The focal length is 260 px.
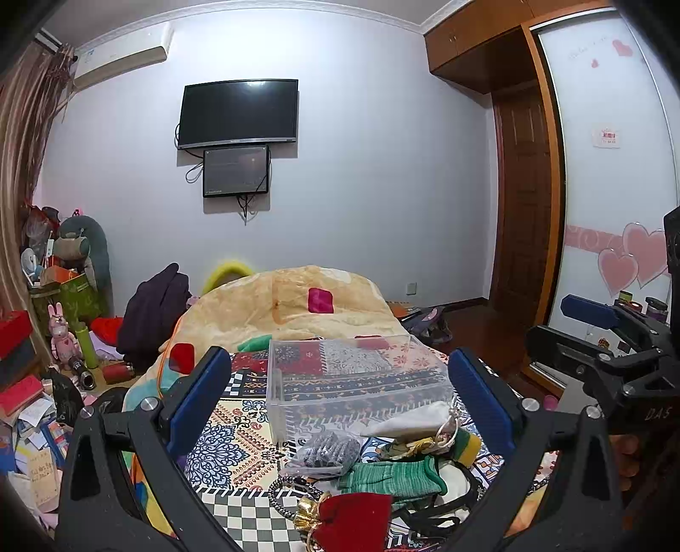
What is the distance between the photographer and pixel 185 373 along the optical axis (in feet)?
1.838

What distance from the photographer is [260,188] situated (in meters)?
1.394

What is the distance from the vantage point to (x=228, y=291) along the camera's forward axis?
81.8 cm

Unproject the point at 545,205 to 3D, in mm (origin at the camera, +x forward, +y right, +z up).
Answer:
(1447, 1523, 509)

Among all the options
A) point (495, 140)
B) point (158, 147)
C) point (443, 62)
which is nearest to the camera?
point (158, 147)

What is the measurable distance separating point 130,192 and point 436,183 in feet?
7.047

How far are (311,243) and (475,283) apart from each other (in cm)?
154.6

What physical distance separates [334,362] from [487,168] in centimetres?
228.0

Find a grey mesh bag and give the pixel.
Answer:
[324,452]

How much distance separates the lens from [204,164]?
125.6 centimetres

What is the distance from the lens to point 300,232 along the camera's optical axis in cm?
160.6

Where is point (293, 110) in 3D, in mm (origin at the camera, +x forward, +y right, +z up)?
(1324, -282, 981)

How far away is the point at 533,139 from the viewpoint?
4.677 feet

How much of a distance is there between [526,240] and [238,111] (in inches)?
88.12

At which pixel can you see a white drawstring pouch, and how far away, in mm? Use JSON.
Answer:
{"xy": [410, 422], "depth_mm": 222}

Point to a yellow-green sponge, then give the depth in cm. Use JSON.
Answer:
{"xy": [465, 442], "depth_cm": 22.3}

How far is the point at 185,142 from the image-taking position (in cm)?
117.9

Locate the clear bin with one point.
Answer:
(357, 382)

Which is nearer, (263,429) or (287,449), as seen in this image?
(287,449)

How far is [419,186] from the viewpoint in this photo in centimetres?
177.6

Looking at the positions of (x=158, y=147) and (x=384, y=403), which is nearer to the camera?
(x=384, y=403)

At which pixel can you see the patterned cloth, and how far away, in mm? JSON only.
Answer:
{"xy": [238, 442], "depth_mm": 266}
